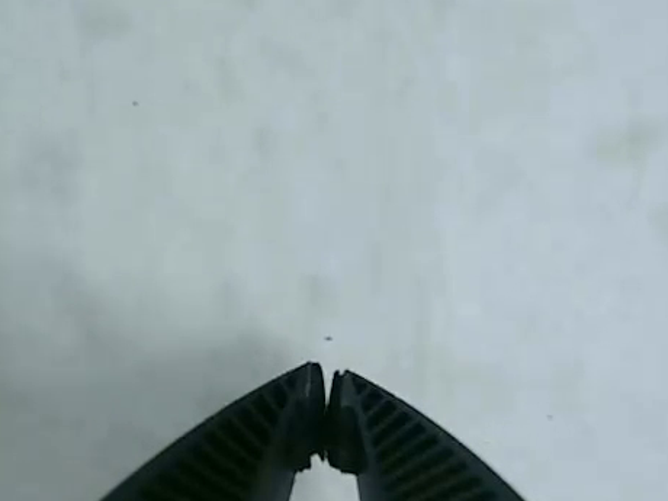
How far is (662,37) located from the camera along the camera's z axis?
0.163 meters

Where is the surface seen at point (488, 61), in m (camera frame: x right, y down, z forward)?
(0.036, -0.044, 0.155)

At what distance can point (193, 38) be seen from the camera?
14.4 centimetres

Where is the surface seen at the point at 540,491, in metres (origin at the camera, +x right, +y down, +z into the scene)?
(0.047, 0.055, 0.146)

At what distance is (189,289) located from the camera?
5.42 inches

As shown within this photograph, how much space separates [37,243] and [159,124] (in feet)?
0.113

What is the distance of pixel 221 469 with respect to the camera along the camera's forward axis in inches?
3.79

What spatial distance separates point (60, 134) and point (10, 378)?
0.162ft

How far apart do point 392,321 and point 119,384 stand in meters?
0.058

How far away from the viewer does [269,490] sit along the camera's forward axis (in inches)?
3.97

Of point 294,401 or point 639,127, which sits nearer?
point 294,401

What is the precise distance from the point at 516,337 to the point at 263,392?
64 mm

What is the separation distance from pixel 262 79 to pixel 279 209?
0.029 meters

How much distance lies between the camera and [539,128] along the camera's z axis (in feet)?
0.509

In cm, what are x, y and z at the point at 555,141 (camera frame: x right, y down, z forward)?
(5.3, -2.6, 15.5)

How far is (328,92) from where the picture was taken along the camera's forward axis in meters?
0.147

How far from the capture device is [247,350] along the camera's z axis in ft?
0.453

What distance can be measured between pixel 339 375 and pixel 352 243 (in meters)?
0.032

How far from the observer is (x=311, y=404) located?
0.391 feet
